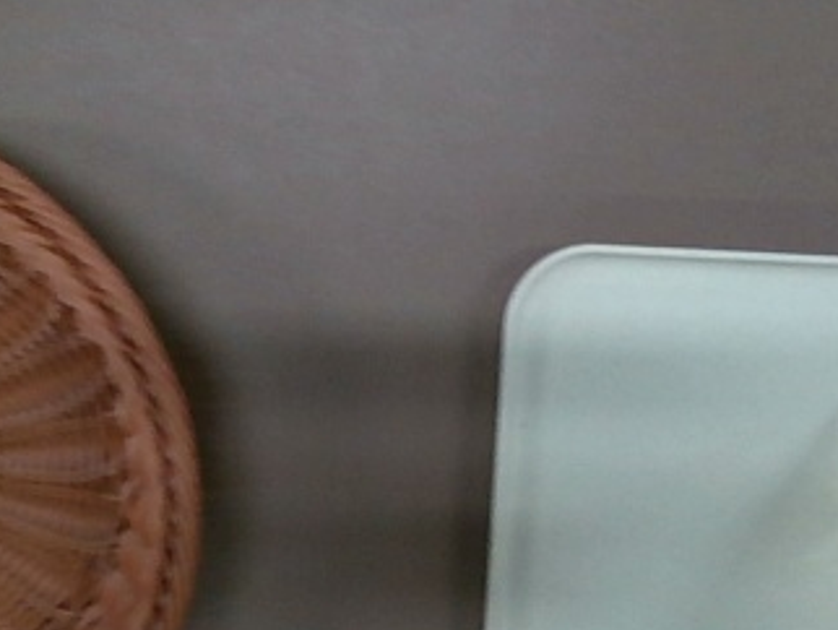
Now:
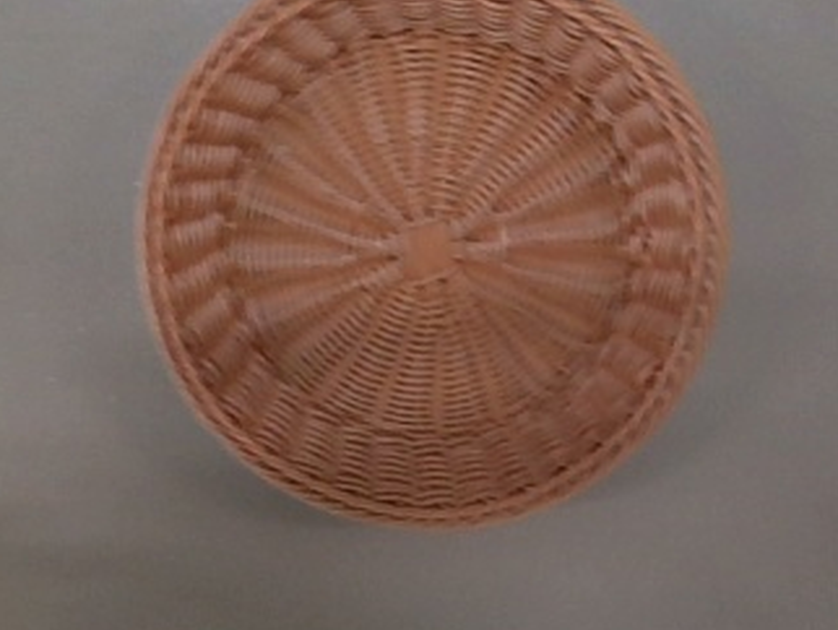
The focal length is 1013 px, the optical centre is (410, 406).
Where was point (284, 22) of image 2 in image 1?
out of view
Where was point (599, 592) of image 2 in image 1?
out of view
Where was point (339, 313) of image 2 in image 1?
out of view
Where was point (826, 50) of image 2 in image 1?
[396, 287]
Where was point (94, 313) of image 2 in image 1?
out of view
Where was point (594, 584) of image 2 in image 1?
out of view
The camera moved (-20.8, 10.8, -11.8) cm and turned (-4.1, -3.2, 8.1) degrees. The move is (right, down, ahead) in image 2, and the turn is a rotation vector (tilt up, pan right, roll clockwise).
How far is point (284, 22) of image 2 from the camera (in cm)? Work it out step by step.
Match in image 1: out of view, so can't triangulate
Depth ≈ 47.2 cm
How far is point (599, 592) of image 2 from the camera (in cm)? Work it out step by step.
Match in image 1: out of view, so can't triangulate
Depth ≈ 61.8 cm
